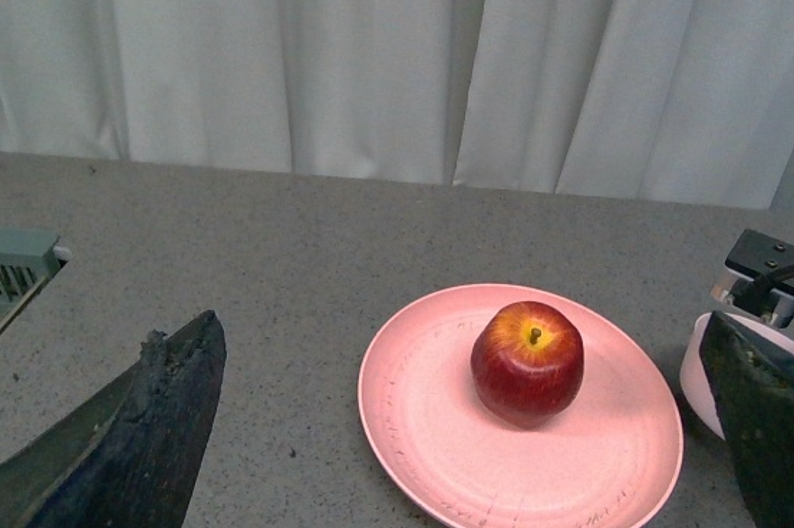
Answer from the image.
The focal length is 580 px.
Q: How wide does the hand have to open to take the apple at (527,352) (centimeters)? Number only.
A: 7
Q: Let me know the depth of the apple at (527,352). In centimeters, please. Number only.
A: 38
